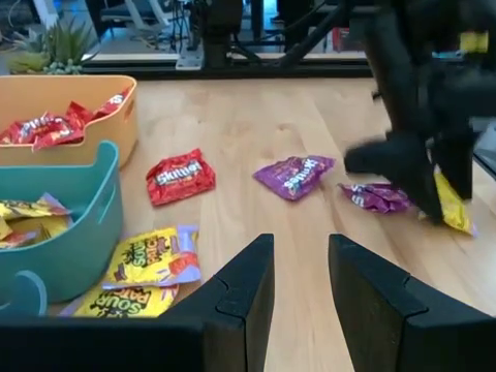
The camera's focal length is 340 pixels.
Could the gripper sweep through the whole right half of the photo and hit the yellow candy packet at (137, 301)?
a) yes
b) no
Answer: b
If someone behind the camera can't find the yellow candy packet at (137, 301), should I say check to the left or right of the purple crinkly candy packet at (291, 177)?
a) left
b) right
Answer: a
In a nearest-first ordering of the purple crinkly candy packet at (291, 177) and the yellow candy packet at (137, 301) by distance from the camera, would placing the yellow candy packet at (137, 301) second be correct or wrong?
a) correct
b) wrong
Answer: b
